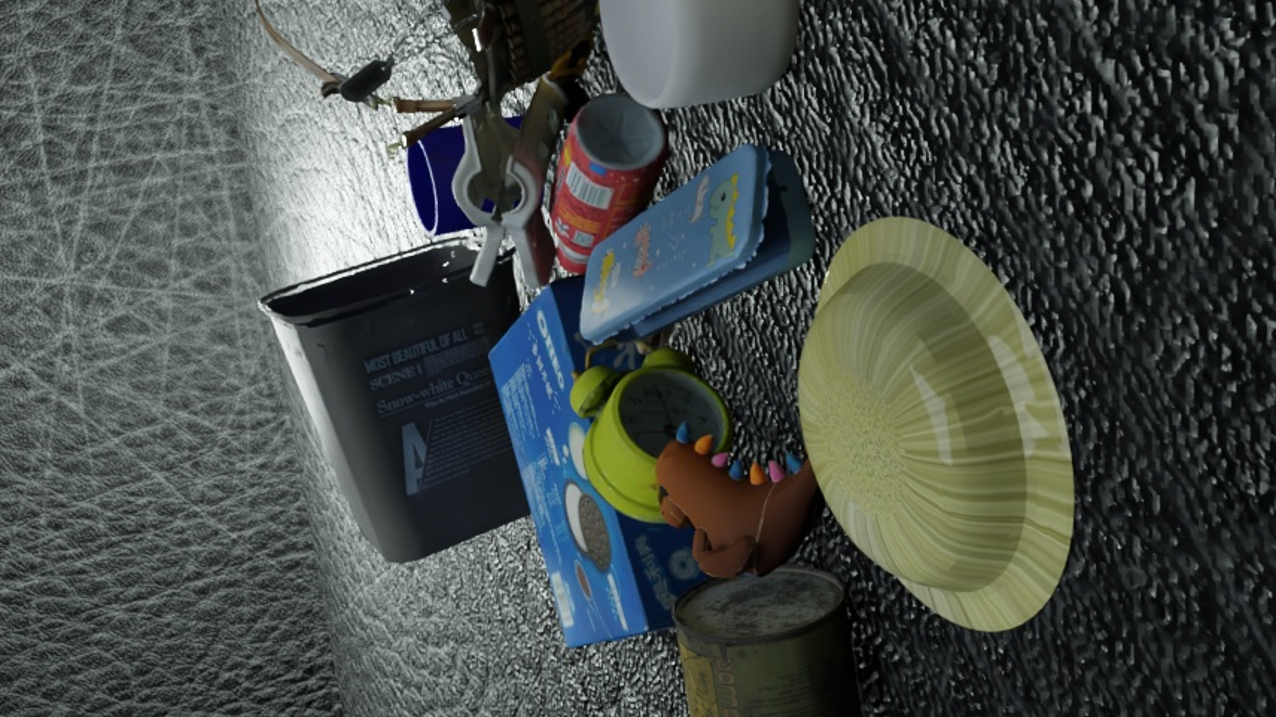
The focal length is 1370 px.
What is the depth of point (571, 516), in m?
0.938
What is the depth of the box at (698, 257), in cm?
73.7
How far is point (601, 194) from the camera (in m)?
0.807
